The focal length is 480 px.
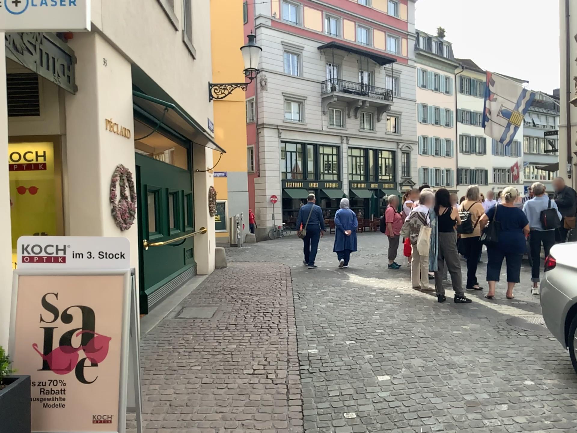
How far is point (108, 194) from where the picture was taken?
4.48m

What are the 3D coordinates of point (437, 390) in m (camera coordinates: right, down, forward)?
(1.15, 1.30, 3.57)

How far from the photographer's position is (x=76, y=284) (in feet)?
8.73

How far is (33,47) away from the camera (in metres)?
3.47

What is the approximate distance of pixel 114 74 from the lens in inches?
181

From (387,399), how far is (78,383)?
2.13m

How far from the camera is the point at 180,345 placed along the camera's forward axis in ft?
16.2

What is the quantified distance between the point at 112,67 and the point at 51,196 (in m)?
1.34

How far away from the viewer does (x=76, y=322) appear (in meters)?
2.64

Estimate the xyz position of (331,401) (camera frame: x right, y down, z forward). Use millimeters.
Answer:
(356, 1378, 3551)

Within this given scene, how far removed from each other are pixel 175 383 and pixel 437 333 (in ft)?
8.87

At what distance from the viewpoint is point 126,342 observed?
2.60m

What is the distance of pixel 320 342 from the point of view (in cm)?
496

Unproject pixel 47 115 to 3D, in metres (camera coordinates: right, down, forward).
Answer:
(-2.16, -0.93, 4.35)

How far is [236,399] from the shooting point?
11.9ft

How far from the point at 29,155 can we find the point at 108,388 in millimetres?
2649

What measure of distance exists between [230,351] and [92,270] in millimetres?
2370

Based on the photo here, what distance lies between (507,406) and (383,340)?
1.69 meters
